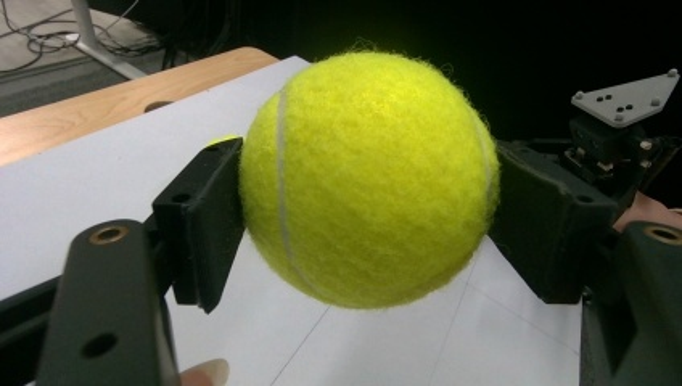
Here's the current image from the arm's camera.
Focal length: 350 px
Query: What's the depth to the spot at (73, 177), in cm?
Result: Around 31.0 cm.
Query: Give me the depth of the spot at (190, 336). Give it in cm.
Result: Around 23.9 cm.
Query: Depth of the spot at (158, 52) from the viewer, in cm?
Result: Around 187.7 cm.
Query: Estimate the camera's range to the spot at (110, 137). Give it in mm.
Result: Around 357 mm.
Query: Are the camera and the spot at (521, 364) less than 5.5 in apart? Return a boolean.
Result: False
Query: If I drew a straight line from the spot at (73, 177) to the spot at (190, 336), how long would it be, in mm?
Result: Around 191 mm.
